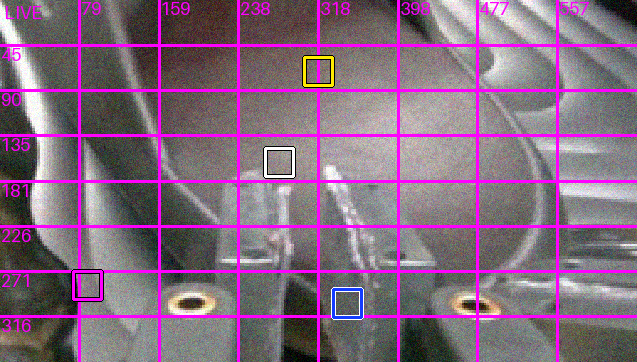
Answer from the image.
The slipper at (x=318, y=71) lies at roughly 15.8 cm from the camera.
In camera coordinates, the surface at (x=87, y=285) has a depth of 13.1 cm.
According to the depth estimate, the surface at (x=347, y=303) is 8.6 cm from the camera.
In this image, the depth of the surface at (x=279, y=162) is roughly 13.5 cm.
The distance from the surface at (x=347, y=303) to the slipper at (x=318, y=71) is 8.7 cm.
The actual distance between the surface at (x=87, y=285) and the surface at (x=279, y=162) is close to 5.5 cm.
